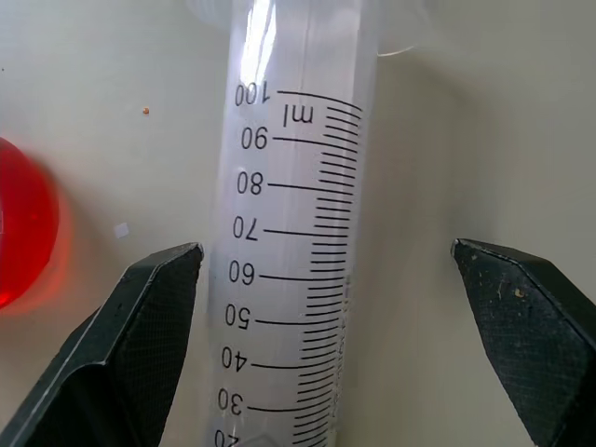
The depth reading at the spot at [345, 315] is 0.09 meters.
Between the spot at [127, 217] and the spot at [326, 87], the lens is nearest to the spot at [326, 87].
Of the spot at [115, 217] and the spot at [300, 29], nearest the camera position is the spot at [300, 29].
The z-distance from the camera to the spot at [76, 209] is 0.13 meters.
